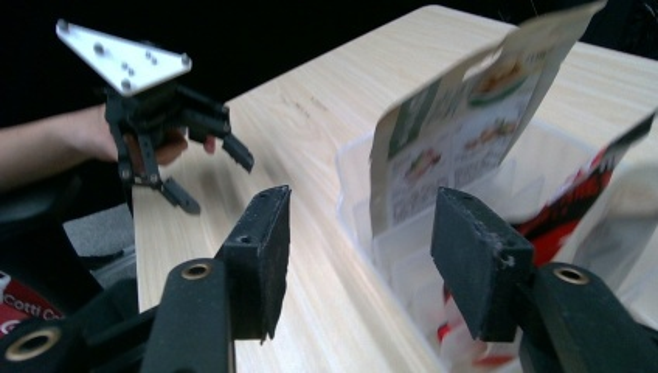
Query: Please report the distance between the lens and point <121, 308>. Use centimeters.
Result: In camera coordinates, point <121, 308> has a depth of 38.0 cm.
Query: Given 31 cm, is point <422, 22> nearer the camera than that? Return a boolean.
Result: False
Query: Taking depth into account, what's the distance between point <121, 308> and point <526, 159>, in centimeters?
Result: As the crow flies, point <121, 308> to point <526, 159> is 43.3 cm.
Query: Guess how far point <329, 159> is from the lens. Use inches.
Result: Point <329, 159> sits 15.8 in from the camera.
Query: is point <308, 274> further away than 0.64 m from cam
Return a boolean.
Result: False
